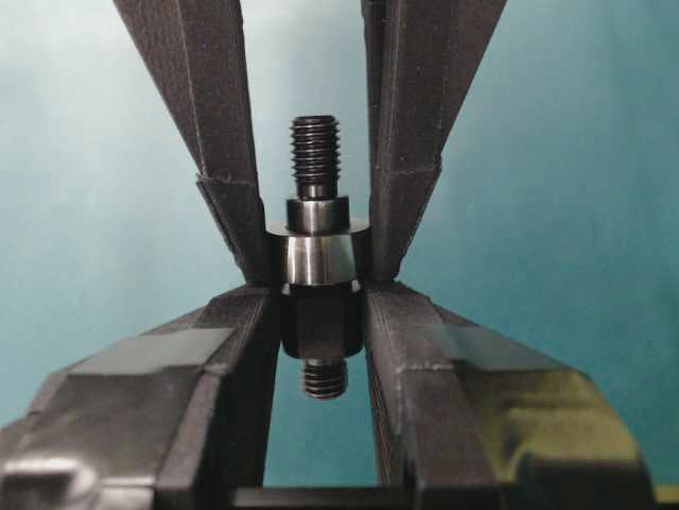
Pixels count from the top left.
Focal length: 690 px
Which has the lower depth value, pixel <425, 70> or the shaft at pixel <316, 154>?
I'd say pixel <425, 70>.

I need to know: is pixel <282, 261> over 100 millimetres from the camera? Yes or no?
Yes.

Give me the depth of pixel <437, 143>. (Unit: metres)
Estimated at 0.104 metres.

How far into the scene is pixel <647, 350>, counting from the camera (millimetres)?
Approximately 184 millimetres.

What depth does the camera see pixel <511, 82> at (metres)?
Somewhere near 0.216 metres.

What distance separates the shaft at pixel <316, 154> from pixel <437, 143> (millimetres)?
It's about 37 millimetres.

